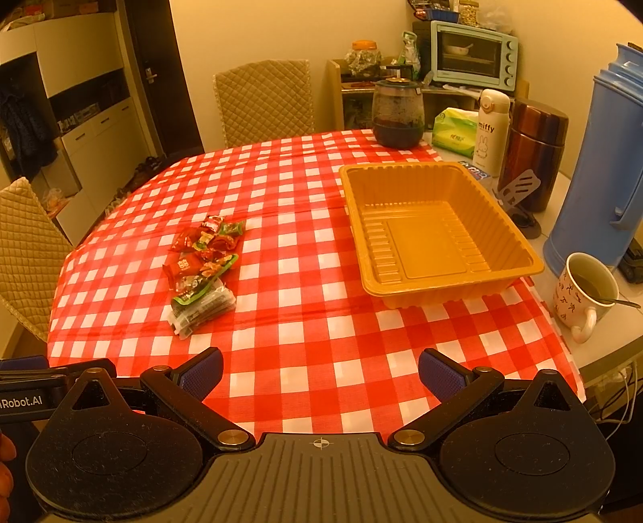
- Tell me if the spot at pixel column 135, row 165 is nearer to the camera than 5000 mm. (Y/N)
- Y
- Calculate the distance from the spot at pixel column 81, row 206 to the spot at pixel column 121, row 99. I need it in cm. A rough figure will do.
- 136 cm
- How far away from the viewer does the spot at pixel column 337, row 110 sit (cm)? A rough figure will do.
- 115 cm
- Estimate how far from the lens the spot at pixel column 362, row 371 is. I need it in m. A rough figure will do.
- 0.29 m
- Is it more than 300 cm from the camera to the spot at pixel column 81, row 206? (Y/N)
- N
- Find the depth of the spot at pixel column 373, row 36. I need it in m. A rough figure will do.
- 1.11 m
